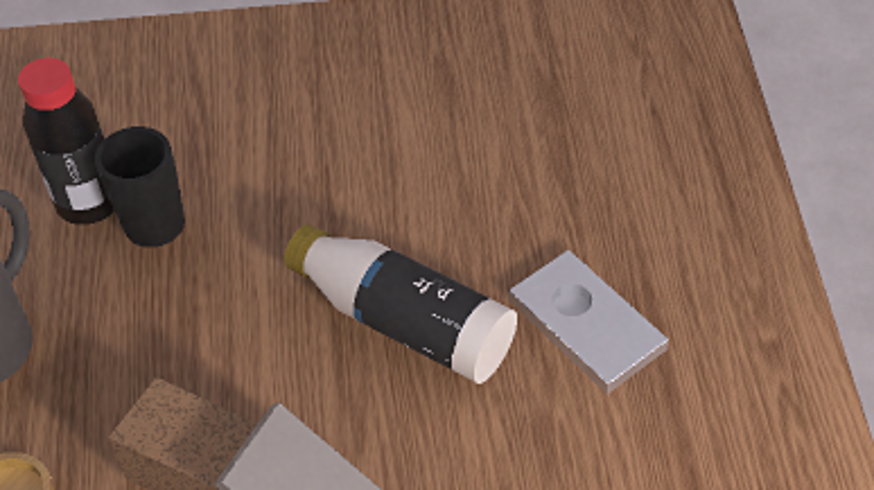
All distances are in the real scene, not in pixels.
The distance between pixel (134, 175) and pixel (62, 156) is 5.1 cm.
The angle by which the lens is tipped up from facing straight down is 39°.
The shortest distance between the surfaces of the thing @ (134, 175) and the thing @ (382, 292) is 8.2 cm.
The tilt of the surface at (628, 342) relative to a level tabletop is 0°.
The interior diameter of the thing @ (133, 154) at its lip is 3.8 cm.
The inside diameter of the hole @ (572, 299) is 2.5 cm.
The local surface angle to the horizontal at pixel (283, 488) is 38°.
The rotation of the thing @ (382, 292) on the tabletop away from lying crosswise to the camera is 34°.
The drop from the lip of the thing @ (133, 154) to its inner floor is 6.4 cm.
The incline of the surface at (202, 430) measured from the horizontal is 0°.
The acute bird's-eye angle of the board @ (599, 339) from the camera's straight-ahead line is 36°.
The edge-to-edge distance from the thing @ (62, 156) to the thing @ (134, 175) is 0.6 cm.
